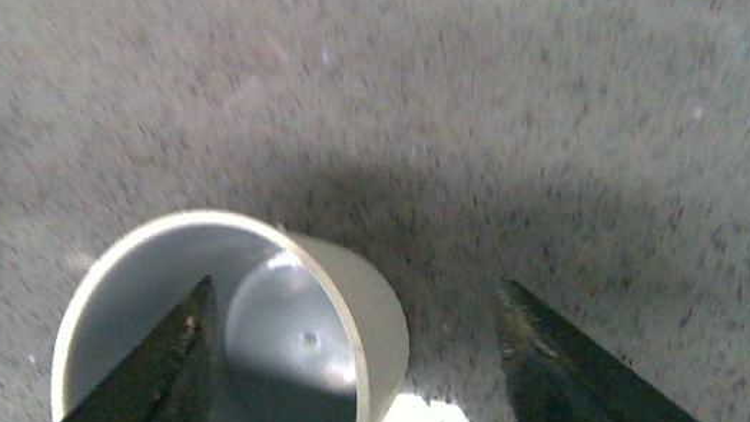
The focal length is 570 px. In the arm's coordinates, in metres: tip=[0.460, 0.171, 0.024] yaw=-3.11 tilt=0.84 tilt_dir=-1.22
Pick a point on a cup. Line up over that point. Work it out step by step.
Cup: at (312, 348)
Where the gripper would land: (424, 302)
Error right in the image ≈ -0.042 m
Error up in the image ≈ -0.017 m
Image right, in the arm's axes = (cos(yaw), sin(yaw)) = (cos(-3.11), sin(-3.11)) = (-1.000, -0.032)
Image up, in the arm's axes = (-sin(yaw), cos(yaw)) = (0.032, -1.000)
Move = error right × image right + error up × image up = -0.042 × (-1.000, -0.032) + (-0.017) × (0.032, -1.000) = (0.041, 0.018) m
New position = tip + move = (0.460, 0.171) + (0.041, 0.018) = (0.501, 0.189) m
Length of the move = √(0.041² + 0.018²) = 0.045 m
Lined up already (within 0.02 m)? 0.045 ≥ 0.02, so no
